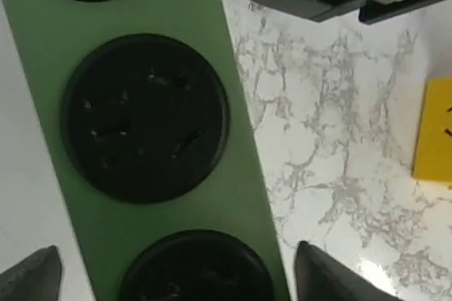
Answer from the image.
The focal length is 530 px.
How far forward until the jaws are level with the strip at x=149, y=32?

About 1.6 cm.

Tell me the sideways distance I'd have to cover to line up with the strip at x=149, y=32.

Left: 0.5 cm.

